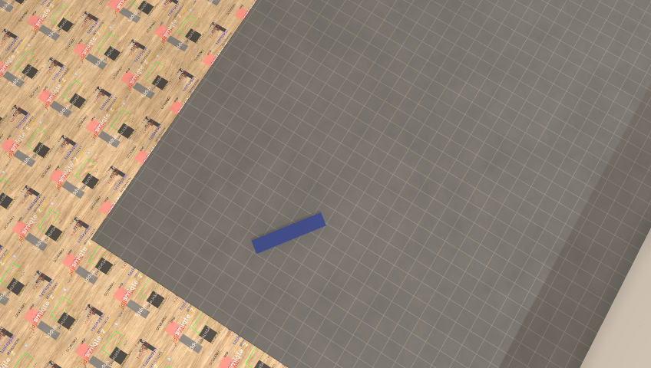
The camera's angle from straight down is 10°.
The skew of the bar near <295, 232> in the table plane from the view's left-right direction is 22°.
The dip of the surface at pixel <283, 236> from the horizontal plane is 0°.
